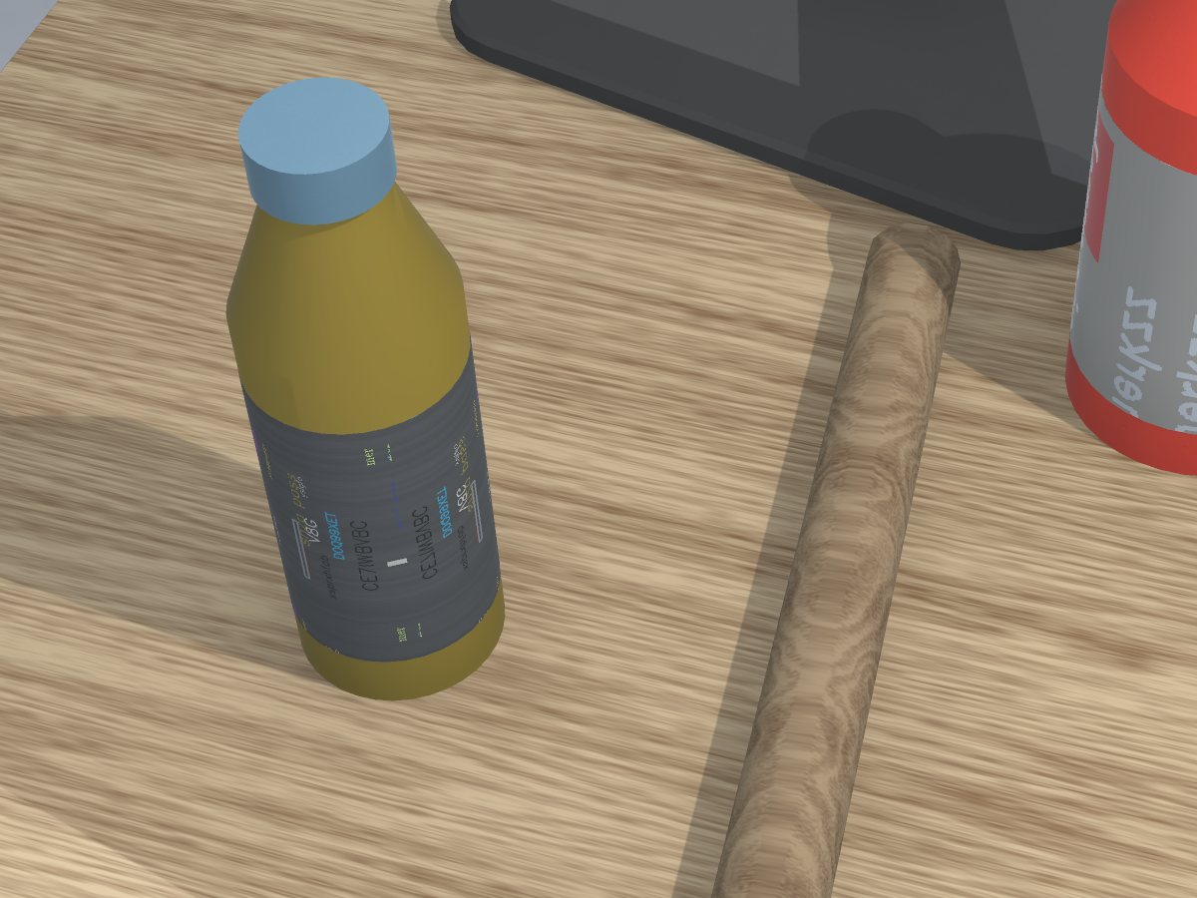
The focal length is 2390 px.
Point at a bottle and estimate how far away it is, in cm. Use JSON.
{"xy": [362, 400], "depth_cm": 49.4}
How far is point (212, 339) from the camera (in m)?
0.656
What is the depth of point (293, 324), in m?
0.486
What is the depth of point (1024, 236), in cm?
65.7
